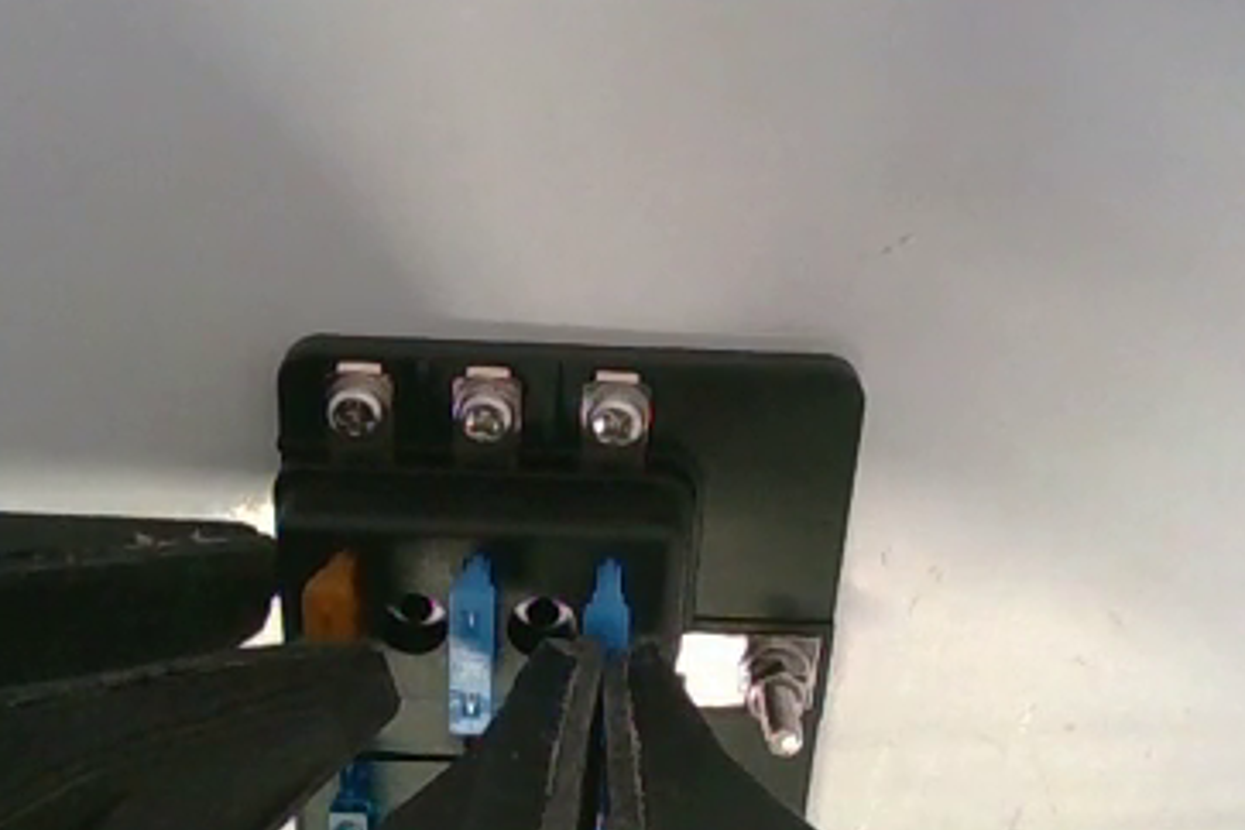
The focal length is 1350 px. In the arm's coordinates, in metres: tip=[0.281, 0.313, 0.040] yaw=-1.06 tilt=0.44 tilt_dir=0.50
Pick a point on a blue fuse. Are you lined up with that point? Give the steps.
Blue fuse: at (471, 608)
Where the gripper would land: (576, 607)
Offset right in the image: about -0.012 m
Offset up in the image: about 0.002 m
Image right, in the arm's axes = (cos(yaw), sin(yaw)) = (cos(-1.06), sin(-1.06)) = (0.489, -0.872)
Image up, in the arm's axes = (-sin(yaw), cos(yaw)) = (0.872, 0.489)
Move = offset right * image right + offset up * image up = -0.012 * (0.489, -0.872) + 0.002 * (0.872, 0.489) = (-0.004, 0.011) m
Target = tip + move = (0.281, 0.313) + (-0.004, 0.011) = (0.277, 0.324) m
Distance to move = sqrt((-0.004)^2 + 0.011^2) = 0.012 m
Lined up (within 0.02 m)? 0.012 < 0.02, so yes
